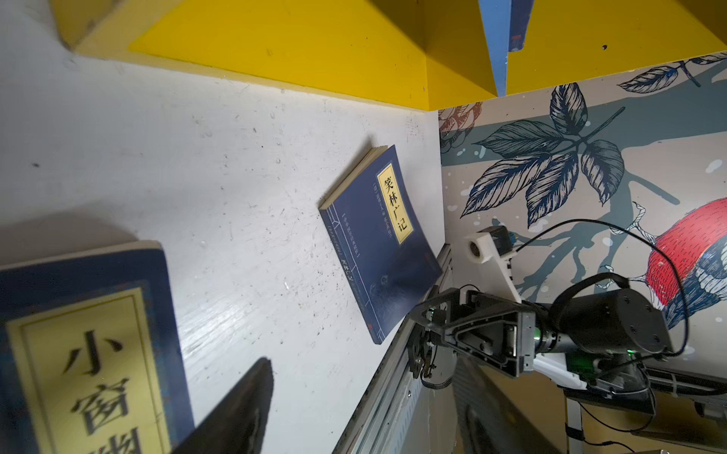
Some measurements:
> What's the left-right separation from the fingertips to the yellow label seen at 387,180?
Right 3 centimeters.
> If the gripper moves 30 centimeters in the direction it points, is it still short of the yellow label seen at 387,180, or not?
No.
